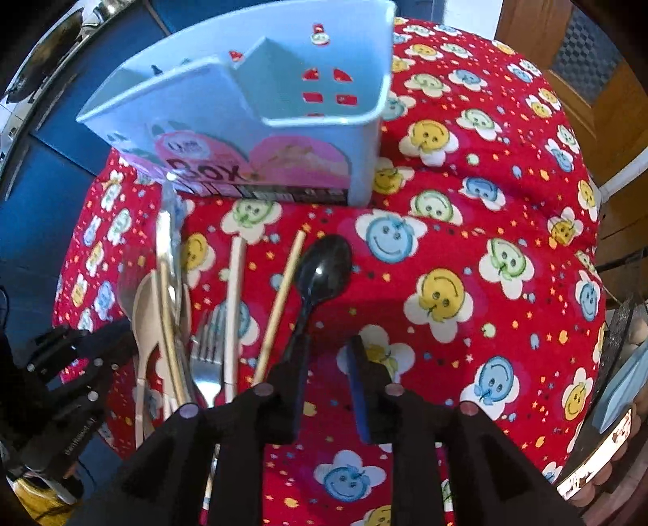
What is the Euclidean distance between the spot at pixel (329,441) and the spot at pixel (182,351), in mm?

106 mm

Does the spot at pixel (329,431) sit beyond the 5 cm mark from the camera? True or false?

true

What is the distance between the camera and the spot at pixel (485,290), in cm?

11.8 cm

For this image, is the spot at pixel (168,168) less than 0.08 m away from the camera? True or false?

false

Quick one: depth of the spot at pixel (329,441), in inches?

4.7 in

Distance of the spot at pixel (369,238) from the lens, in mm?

136 mm

